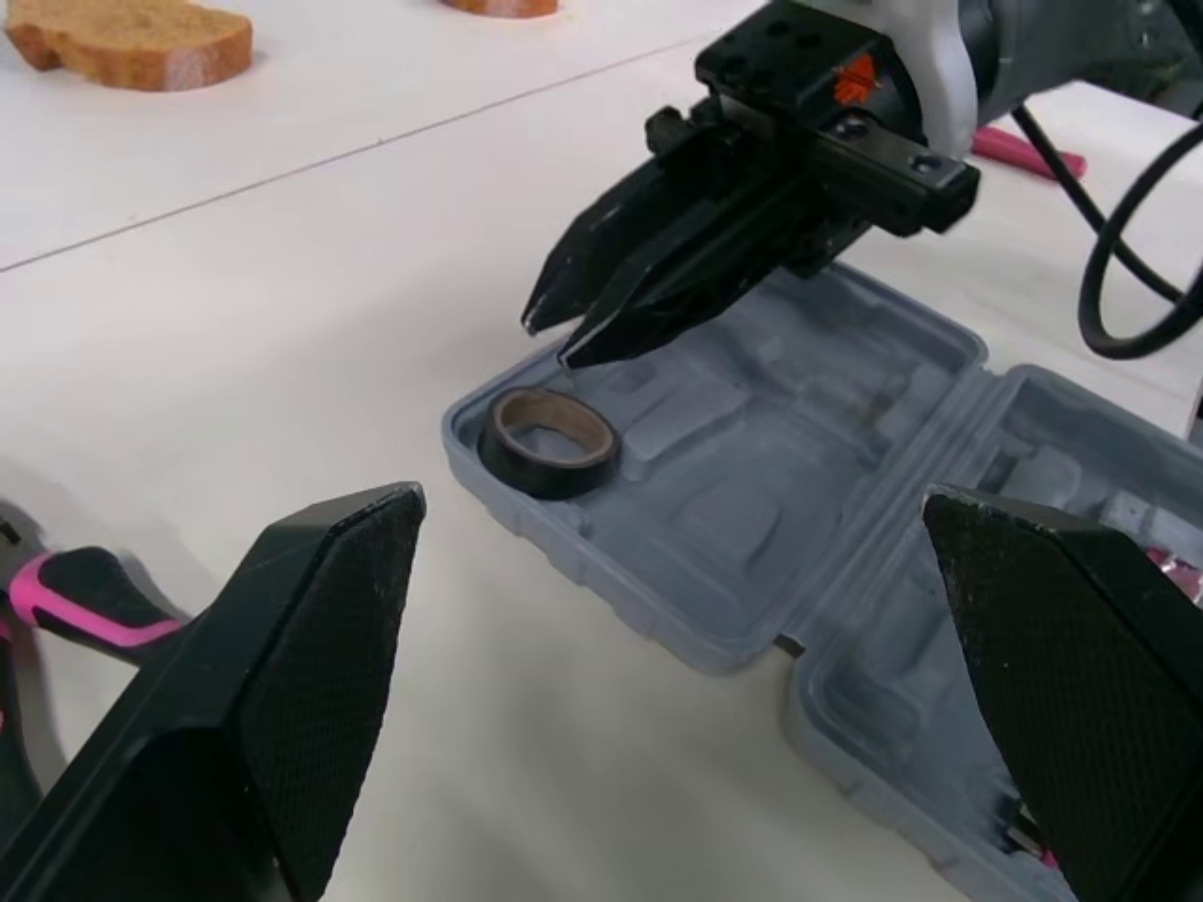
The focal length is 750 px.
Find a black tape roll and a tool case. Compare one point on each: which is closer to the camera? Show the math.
Black tape roll: pixel (540, 478), depth ≈ 21.7 cm
Tool case: pixel (792, 431), depth ≈ 26.5 cm
Compare the depths: 21.7 < 26.5
Closer to the camera: black tape roll
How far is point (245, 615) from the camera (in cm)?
6.4
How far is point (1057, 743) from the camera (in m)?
0.073
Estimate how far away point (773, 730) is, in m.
0.195
